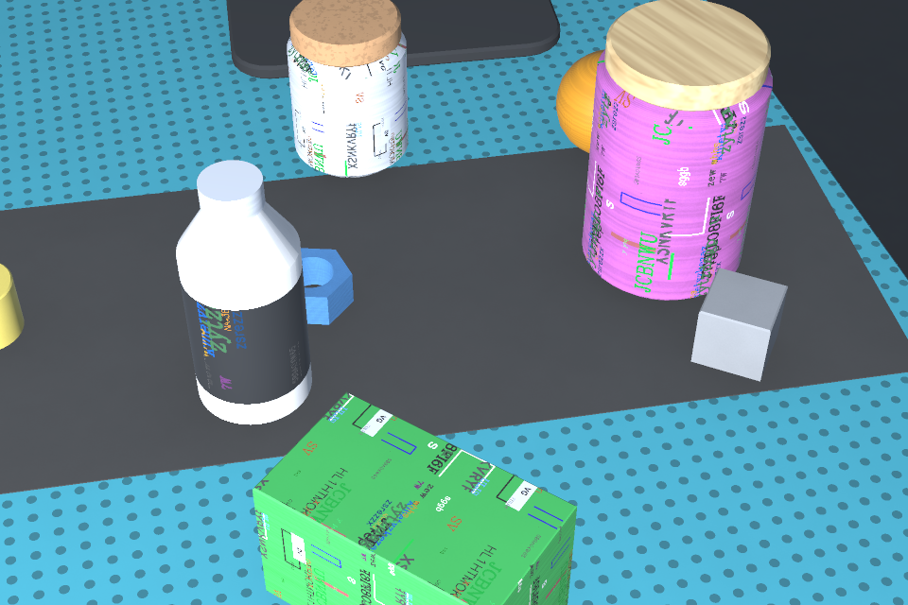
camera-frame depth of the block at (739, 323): 75.1cm.
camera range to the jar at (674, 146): 73.7cm.
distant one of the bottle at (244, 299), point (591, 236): Point (591, 236).
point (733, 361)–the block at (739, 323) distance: 2.7cm.
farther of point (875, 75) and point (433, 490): Point (875, 75).
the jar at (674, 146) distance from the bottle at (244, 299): 22.5cm.
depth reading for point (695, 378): 77.4cm.
